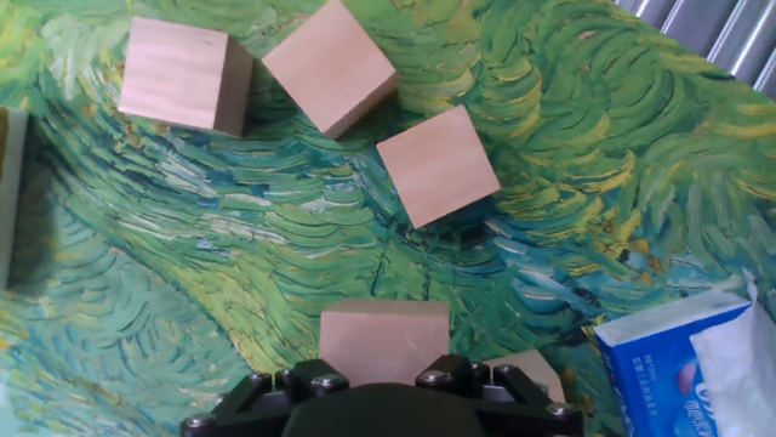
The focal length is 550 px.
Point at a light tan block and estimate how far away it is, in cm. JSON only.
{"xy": [189, 66], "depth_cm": 33.7}
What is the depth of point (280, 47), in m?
0.336
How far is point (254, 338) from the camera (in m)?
0.403
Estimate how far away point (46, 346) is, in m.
0.405
